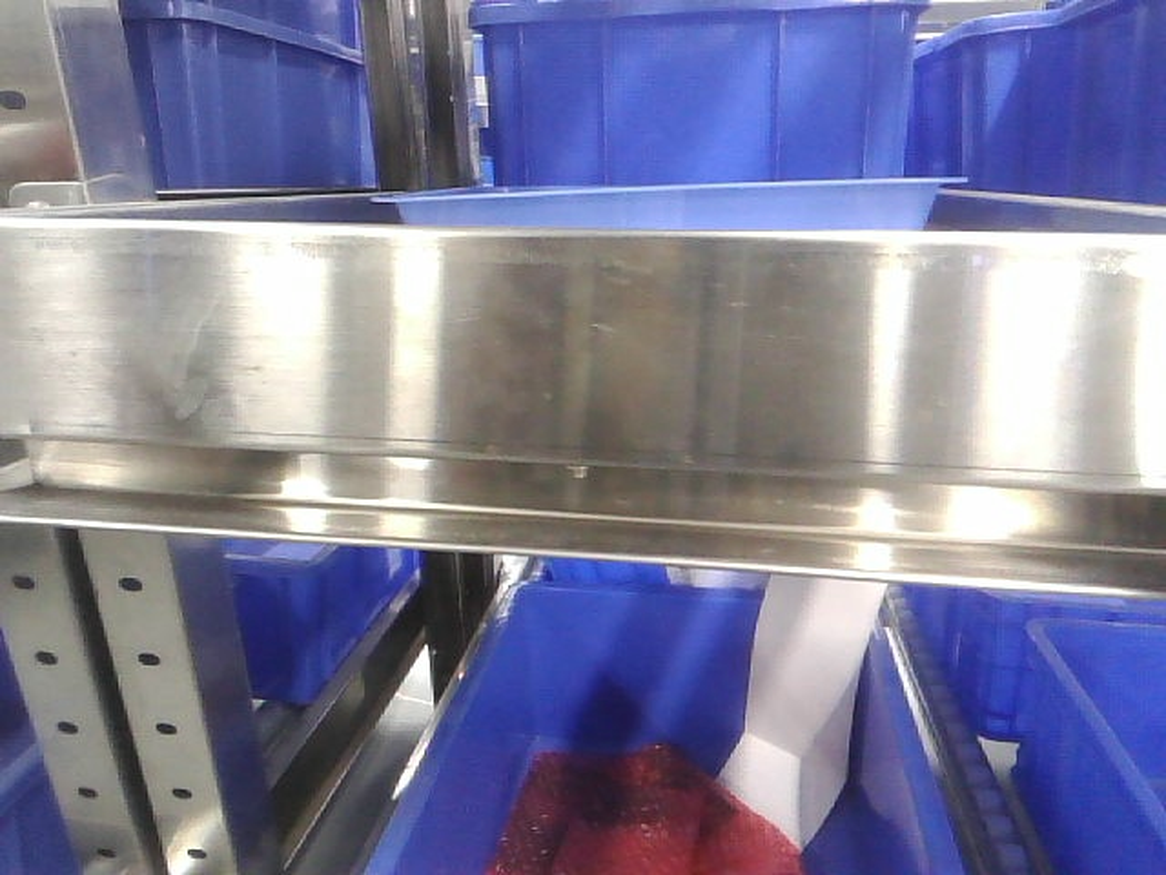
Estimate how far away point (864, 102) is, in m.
0.70
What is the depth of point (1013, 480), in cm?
24.9
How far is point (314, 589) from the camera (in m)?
0.95
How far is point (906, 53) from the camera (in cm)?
70.0
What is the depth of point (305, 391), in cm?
27.2
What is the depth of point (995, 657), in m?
0.91
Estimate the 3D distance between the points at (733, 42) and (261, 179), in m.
0.47
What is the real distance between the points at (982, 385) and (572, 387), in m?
0.11
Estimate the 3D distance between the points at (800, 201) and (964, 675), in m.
0.68
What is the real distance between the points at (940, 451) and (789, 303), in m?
0.06
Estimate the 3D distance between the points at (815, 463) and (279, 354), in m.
0.16
